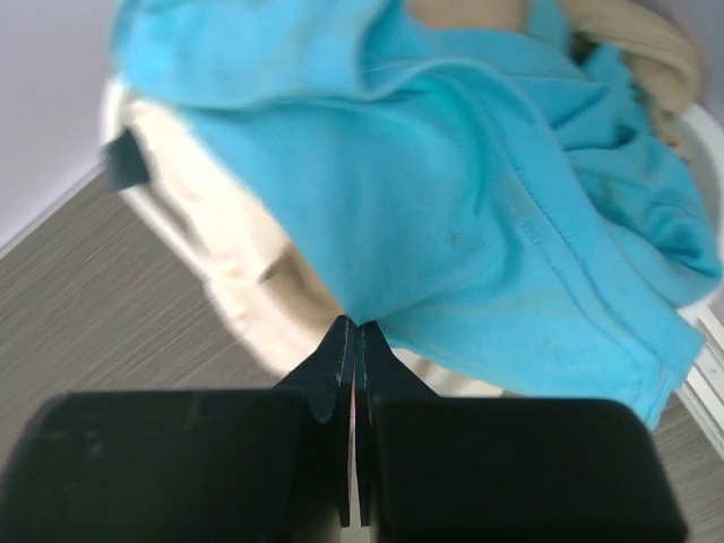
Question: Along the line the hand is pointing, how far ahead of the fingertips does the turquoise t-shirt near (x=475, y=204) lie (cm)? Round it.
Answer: 3 cm

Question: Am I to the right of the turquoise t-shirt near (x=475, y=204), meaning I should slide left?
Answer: No

